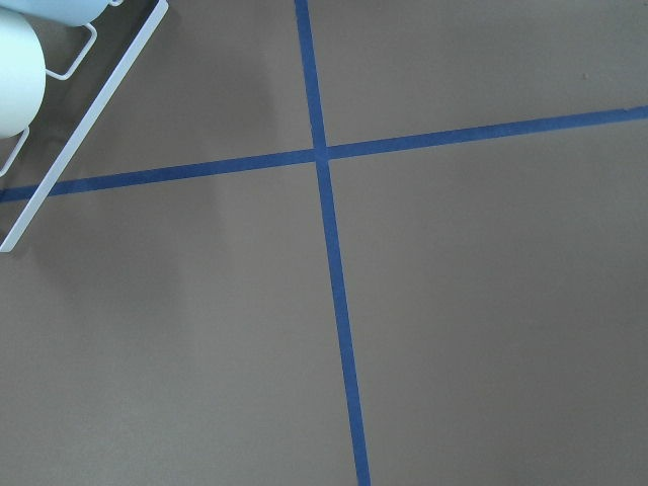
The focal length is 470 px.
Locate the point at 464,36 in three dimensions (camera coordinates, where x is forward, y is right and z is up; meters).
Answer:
(0.356, 0.106, 0.158)

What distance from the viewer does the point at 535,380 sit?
362mm

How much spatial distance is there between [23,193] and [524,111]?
38.6 cm

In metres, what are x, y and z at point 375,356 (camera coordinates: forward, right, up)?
(0.362, 0.039, -0.085)

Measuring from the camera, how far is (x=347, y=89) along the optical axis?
1.172 ft

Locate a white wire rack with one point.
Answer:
(87, 124)

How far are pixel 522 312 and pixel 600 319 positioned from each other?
2.38 inches

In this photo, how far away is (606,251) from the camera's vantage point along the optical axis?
36.0 centimetres

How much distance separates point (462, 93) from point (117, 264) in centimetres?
29.3

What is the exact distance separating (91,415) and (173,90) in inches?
10.14

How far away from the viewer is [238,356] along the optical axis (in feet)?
1.19

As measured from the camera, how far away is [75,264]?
14.18 inches

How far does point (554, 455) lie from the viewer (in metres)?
0.36

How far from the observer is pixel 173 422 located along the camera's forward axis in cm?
36.3

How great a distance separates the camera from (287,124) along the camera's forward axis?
358 millimetres
